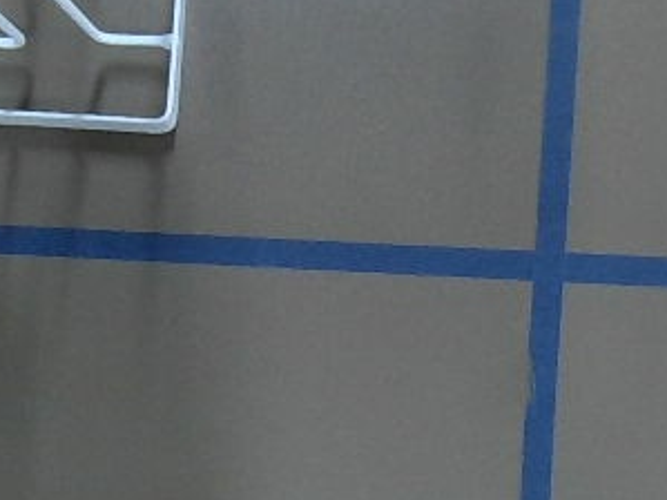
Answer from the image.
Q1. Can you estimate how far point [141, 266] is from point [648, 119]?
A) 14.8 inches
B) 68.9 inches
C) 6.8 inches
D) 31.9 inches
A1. C

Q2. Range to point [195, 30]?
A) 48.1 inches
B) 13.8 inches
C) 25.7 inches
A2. B

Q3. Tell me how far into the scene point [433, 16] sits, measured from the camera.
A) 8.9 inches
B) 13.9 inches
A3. B

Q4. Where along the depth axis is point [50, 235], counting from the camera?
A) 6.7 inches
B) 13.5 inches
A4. B

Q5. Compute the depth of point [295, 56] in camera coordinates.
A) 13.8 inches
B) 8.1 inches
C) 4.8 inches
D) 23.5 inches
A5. A

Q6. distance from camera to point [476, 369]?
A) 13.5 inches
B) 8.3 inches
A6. A

